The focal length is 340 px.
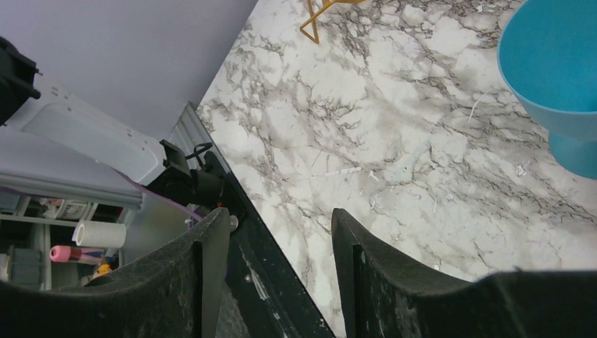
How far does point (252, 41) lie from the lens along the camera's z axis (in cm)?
69.0

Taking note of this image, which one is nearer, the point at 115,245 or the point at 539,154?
the point at 539,154

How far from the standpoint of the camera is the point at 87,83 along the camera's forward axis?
687mm

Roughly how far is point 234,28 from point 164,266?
2.552 ft

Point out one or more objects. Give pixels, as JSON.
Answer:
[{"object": "blue glass", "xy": [562, 68]}]

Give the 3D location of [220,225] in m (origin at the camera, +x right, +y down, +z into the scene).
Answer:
(-0.029, 0.021, 0.126)

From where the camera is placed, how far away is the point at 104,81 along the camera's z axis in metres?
0.700

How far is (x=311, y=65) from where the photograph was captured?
1.812 ft

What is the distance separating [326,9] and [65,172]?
2.235 feet

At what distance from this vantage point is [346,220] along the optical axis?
0.404ft

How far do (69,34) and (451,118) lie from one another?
2.224ft

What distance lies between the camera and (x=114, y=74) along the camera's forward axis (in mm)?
702

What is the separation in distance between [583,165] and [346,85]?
29.2cm

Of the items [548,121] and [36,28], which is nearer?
[548,121]

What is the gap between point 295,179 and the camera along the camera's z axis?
1.696 ft

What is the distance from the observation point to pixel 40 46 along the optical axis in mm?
611

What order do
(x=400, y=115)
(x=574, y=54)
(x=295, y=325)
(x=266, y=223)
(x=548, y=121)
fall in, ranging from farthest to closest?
(x=266, y=223)
(x=295, y=325)
(x=400, y=115)
(x=574, y=54)
(x=548, y=121)

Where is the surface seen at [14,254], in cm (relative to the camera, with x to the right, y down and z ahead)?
(-177.5, 53.4, 206.2)
